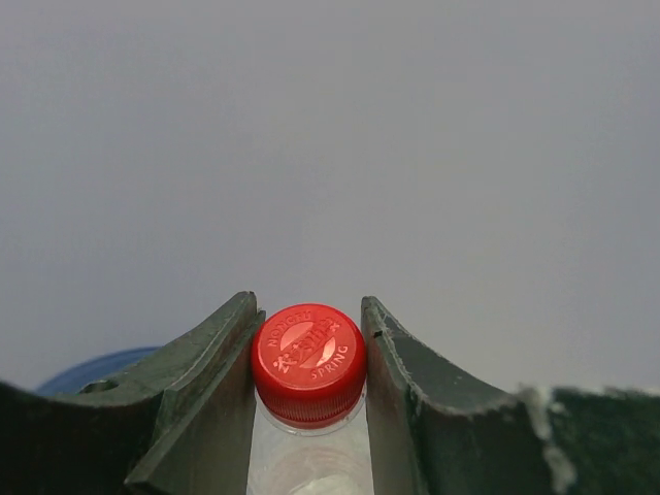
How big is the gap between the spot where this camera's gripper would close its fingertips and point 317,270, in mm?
509

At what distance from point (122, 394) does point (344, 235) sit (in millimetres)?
584

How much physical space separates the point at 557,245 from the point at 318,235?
0.390 m

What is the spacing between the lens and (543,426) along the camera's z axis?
32 millimetres

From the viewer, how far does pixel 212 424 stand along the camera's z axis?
3.41 inches

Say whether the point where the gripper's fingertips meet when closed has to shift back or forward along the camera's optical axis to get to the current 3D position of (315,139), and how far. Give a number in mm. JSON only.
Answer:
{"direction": "forward", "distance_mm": 435}

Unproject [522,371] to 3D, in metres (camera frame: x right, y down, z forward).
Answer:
(0.342, 0.221, 0.790)

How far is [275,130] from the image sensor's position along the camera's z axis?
0.574 meters

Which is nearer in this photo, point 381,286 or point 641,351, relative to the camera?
point 381,286

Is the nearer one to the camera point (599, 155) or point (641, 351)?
point (599, 155)

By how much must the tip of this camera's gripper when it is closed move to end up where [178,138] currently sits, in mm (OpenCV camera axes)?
(-183, -155, 410)

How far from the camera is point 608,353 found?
81.5cm

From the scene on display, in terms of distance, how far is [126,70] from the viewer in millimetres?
521

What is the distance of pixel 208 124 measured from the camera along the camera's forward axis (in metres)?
0.558

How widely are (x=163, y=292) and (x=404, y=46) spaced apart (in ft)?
1.499

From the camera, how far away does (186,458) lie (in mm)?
71

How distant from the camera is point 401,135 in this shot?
59.6 cm

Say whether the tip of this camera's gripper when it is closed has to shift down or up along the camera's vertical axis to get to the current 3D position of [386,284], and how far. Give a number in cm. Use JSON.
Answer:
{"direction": "down", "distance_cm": 3.7}

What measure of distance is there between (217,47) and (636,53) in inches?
22.04

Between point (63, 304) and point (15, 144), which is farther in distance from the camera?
point (63, 304)

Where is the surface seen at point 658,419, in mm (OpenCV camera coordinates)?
(24, 12, 32)

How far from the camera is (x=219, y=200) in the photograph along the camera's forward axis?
0.596 meters

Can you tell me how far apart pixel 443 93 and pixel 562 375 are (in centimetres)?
56.3

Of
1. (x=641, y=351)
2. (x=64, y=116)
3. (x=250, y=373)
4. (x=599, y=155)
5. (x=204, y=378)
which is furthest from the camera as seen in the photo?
(x=641, y=351)

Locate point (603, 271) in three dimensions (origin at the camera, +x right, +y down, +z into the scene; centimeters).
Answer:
(46.2, 4.1, 75.2)

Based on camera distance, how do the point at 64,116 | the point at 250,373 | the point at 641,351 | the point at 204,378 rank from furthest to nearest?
1. the point at 641,351
2. the point at 64,116
3. the point at 250,373
4. the point at 204,378

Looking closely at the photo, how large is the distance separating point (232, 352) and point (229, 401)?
0.44 inches
